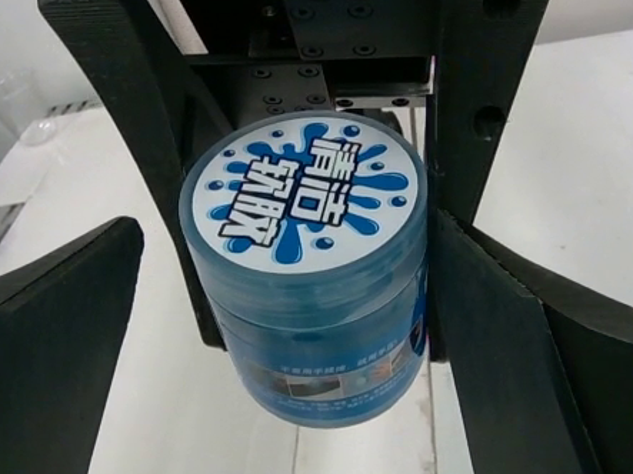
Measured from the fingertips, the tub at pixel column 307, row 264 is 26 millimetres away.
